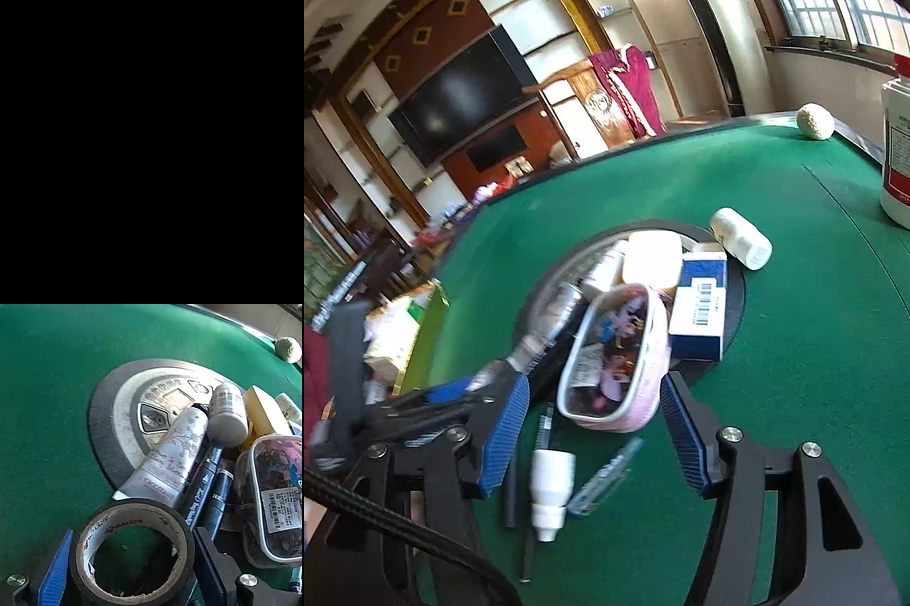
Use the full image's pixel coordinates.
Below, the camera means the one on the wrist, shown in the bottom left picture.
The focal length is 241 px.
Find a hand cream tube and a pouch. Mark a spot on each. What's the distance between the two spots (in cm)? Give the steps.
Hand cream tube: pixel (173, 454), depth ≈ 16.9 cm
Pouch: pixel (290, 494), depth ≈ 13.4 cm
Offset across the image ≈ 8.1 cm
Depth offset = 16.9 - 13.4 = 3.5 cm
Distance = √(offset across the image² + depth offset²) = √(8.1² + 3.5²) = 8.8 cm
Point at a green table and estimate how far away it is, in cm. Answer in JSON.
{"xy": [4, 443], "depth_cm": 15.2}
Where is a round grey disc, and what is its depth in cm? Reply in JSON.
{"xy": [126, 403], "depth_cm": 20.1}
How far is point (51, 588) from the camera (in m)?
0.08
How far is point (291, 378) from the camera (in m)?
0.38
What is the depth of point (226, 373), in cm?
28.9
